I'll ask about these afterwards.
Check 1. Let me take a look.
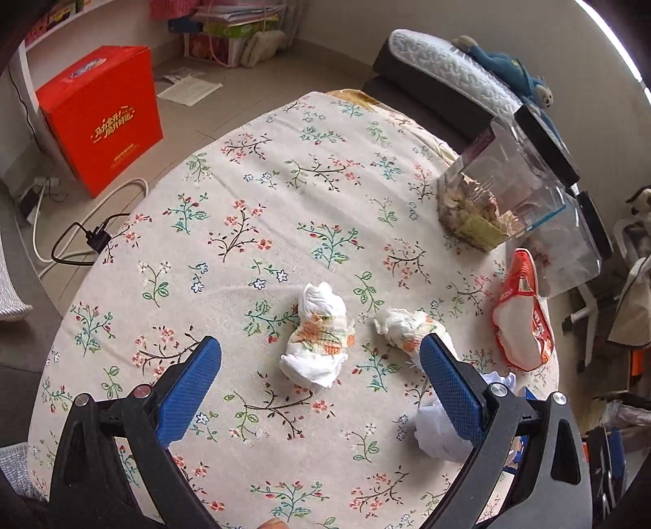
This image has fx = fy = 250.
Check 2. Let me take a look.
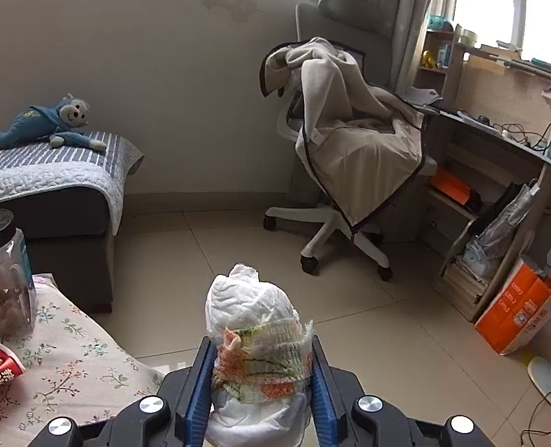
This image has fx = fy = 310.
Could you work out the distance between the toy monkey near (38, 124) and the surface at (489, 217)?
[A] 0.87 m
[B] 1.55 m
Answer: B
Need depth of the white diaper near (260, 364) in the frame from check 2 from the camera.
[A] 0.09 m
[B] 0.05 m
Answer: A
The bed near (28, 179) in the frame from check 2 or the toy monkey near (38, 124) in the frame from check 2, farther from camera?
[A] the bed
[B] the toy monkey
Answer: B
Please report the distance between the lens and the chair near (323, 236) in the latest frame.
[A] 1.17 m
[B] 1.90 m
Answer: A
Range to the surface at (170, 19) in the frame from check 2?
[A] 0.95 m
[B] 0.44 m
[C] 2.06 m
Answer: A
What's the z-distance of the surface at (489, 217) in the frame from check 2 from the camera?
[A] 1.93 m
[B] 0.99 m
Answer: B
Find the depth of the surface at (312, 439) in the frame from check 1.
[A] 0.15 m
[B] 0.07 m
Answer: A
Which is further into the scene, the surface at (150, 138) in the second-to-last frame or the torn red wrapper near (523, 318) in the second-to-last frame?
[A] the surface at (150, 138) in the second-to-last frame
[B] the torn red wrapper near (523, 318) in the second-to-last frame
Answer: A
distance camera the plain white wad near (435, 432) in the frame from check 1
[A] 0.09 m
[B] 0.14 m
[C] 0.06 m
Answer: B
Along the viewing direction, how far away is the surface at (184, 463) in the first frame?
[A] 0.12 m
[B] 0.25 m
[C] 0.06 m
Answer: A
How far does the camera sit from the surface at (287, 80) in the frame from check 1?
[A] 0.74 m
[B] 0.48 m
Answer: A
